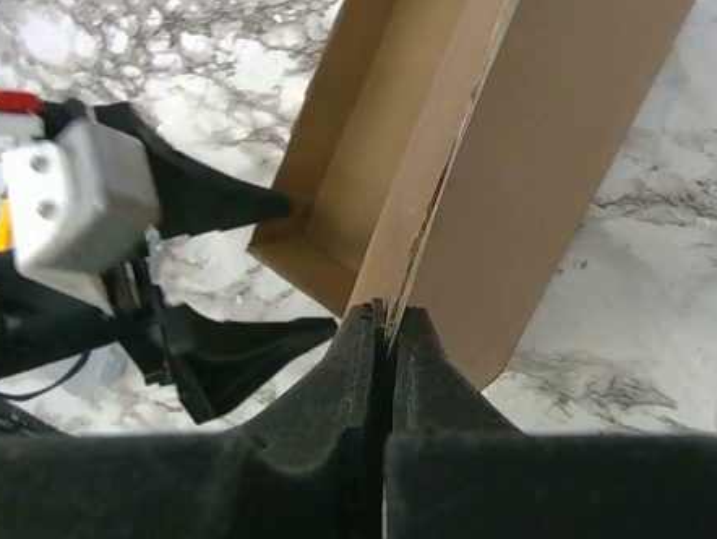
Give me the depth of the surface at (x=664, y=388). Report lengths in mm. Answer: Maybe 367 mm.
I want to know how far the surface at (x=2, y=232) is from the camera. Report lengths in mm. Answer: Close to 625 mm.
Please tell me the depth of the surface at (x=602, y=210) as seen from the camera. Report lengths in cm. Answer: It's about 38.1 cm away.
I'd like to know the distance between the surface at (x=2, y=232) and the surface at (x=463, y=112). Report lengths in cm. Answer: 59.5 cm
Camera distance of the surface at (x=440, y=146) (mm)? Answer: Roughly 152 mm.
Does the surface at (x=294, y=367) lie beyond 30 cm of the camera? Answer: Yes
